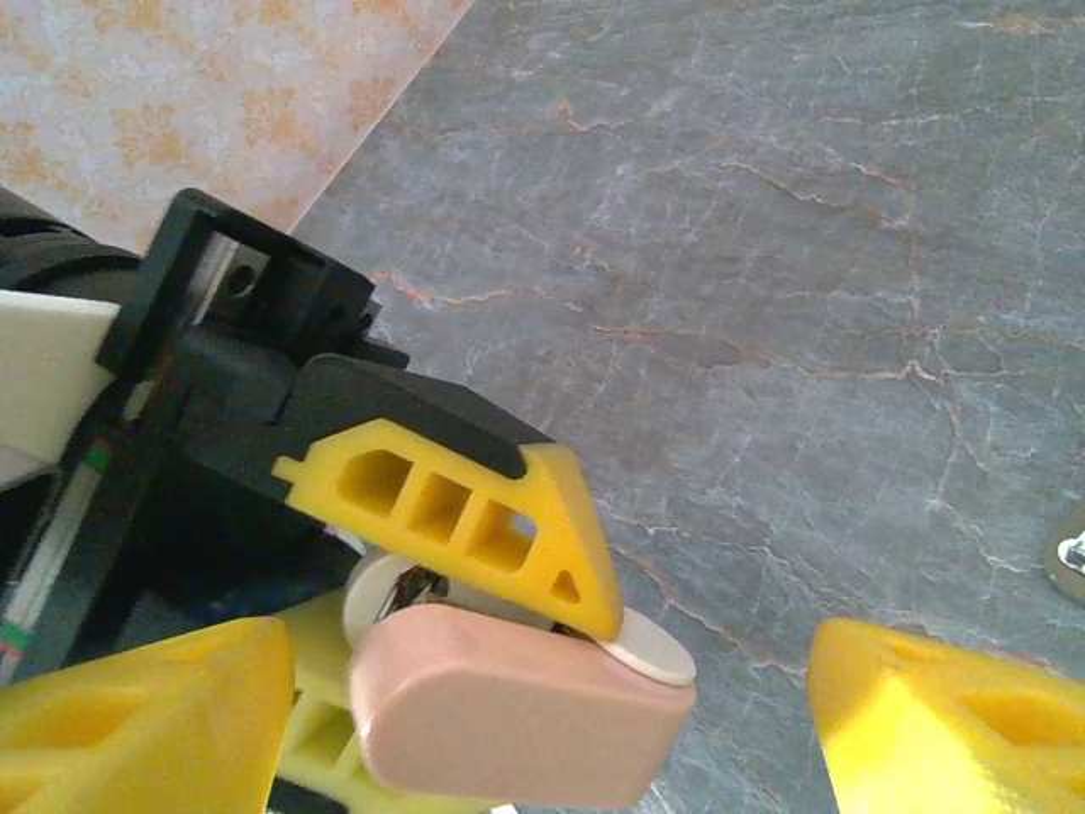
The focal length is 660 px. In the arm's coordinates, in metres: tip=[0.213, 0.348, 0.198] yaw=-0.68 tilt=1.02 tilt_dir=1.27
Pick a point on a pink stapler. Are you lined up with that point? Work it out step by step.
Pink stapler: at (517, 714)
Where the gripper would land if lowered vertically: (609, 660)
Gap right in the image ≈ -0.009 m
Gap up in the image ≈ -0.008 m
Image right, in the arm's axes = (cos(yaw), sin(yaw)) = (cos(-0.68), sin(-0.68)) = (0.778, -0.629)
Image up, in the arm's axes = (-sin(yaw), cos(yaw)) = (0.629, 0.778)
Move = gap right × image right + gap up × image up = -0.009 × (0.778, -0.629) + (-0.008) × (0.629, 0.778) = (-0.012, -0.001) m
New position = tip + move = (0.213, 0.348) + (-0.012, -0.001) = (0.201, 0.347) m
Length of the move = √((-0.012)² + (-0.001)²) = 0.012 m
Lined up (within 0.02 m)? 0.012 < 0.02, so yes
